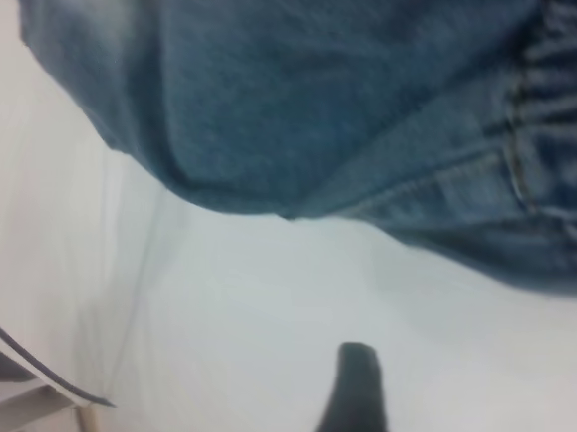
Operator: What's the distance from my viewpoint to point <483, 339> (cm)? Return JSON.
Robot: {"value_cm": 24.1}
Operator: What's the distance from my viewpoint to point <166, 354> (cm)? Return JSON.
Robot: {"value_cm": 44.4}
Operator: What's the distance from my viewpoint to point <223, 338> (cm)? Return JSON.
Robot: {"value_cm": 38.0}
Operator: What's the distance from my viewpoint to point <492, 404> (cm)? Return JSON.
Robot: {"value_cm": 24.4}
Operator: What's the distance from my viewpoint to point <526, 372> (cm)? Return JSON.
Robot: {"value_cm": 23.0}
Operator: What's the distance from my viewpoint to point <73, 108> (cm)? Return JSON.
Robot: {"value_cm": 47.7}
